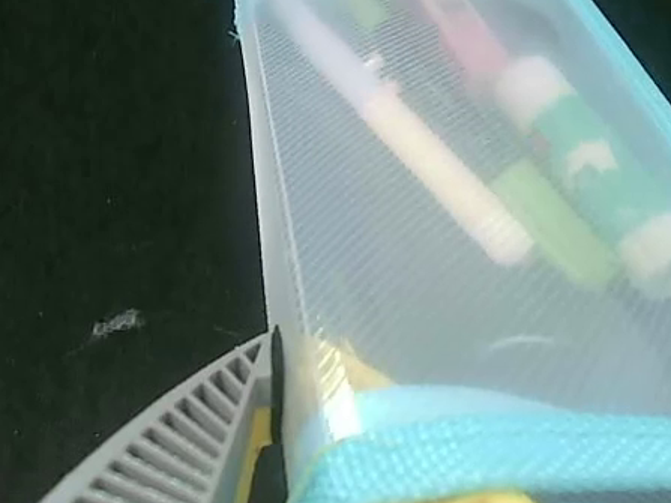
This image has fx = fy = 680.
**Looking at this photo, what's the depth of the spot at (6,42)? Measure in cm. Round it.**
About 25 cm from the camera.

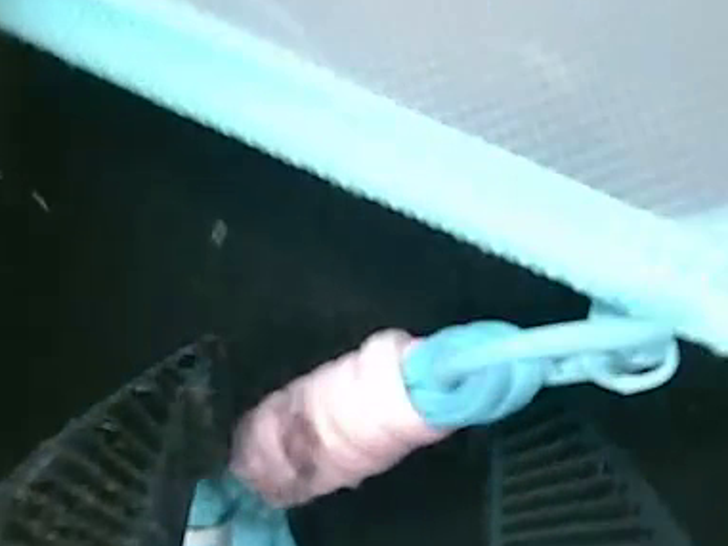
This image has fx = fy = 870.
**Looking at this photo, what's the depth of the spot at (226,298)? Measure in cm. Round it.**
About 13 cm from the camera.

